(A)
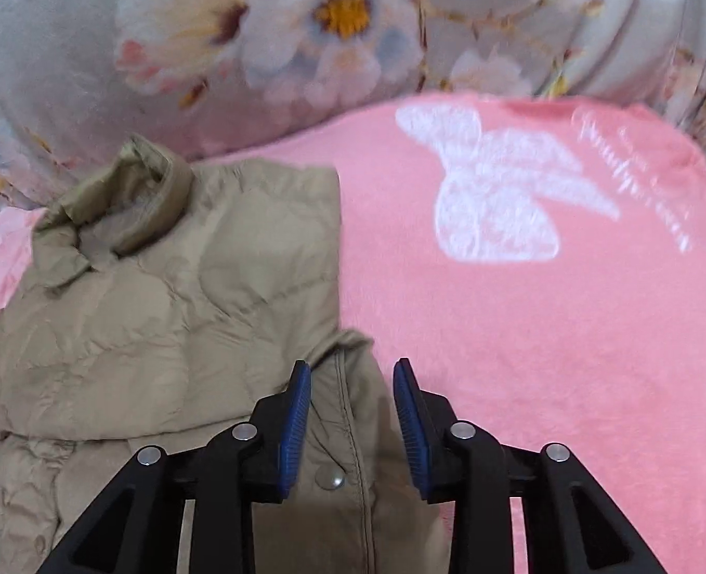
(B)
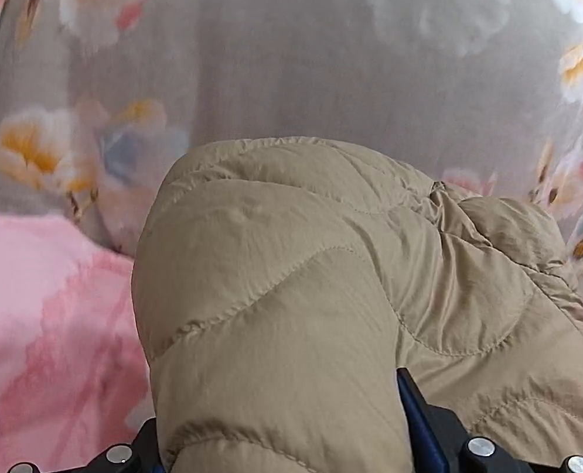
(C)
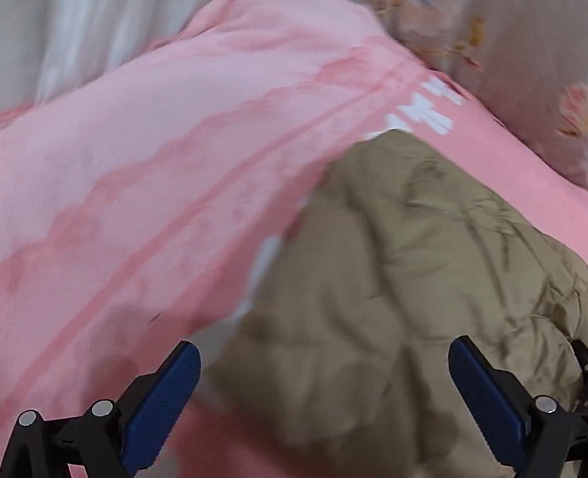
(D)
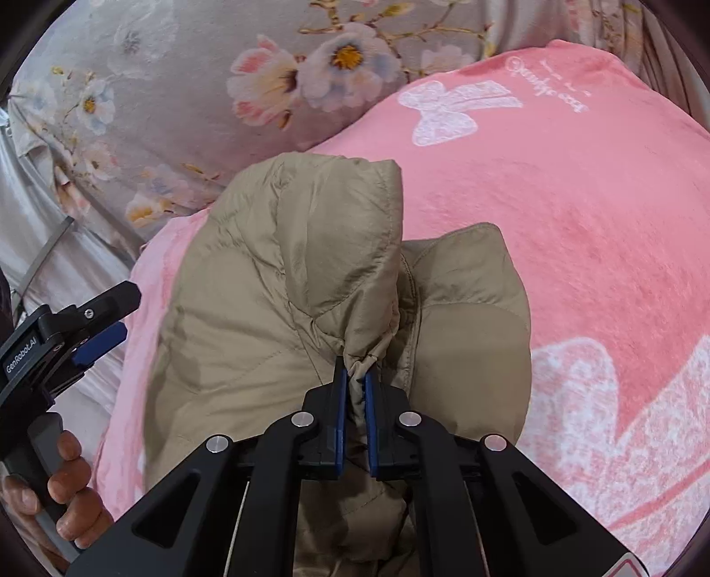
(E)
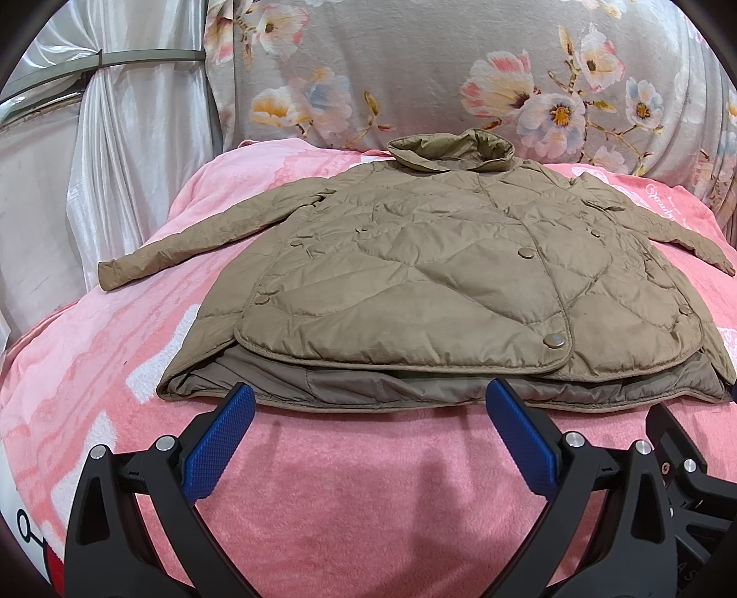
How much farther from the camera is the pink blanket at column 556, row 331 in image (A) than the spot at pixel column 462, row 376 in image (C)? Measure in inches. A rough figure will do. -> 4 inches
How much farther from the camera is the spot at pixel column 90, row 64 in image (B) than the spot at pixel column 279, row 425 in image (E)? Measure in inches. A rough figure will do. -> 8 inches
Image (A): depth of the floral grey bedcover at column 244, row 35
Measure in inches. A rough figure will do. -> 10 inches
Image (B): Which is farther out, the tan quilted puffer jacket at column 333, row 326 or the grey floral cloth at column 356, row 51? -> The grey floral cloth
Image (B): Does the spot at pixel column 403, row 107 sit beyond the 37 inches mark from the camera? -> No
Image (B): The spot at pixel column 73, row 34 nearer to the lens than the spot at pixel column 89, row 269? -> Yes
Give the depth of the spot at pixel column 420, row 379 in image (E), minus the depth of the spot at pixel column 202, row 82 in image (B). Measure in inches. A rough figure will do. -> -10 inches
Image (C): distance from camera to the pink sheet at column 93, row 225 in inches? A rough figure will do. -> 8 inches
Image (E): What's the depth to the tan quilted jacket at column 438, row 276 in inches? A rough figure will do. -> 7 inches
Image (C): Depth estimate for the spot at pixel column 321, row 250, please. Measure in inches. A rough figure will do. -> 7 inches
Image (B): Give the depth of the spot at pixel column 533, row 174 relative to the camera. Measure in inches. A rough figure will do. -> 20 inches
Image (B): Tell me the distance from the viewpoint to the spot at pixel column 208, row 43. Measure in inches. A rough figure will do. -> 15 inches
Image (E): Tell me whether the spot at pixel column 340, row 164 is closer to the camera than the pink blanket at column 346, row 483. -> No
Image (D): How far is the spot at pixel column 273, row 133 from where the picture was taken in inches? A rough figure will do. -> 22 inches
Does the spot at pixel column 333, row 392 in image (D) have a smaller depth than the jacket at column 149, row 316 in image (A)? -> Yes
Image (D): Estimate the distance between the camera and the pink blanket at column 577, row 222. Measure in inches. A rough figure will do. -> 7 inches
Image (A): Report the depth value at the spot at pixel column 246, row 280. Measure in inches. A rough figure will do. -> 8 inches
